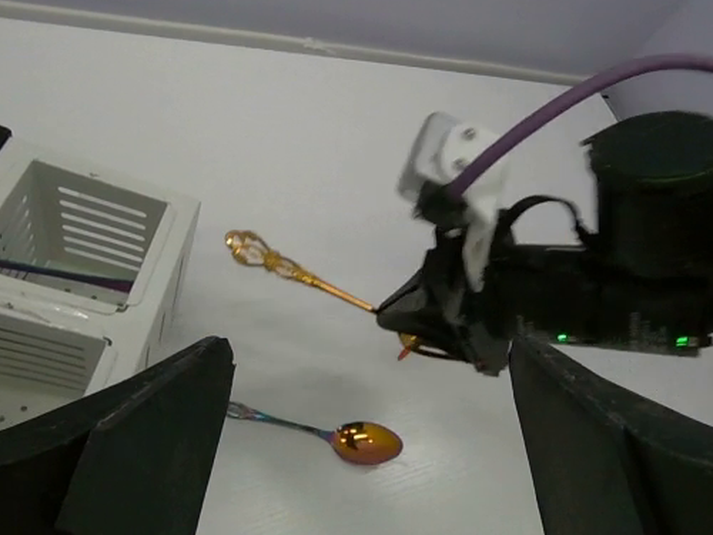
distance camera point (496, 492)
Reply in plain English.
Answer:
The depth is 45.3 cm.
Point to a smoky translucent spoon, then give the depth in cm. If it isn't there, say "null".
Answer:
null
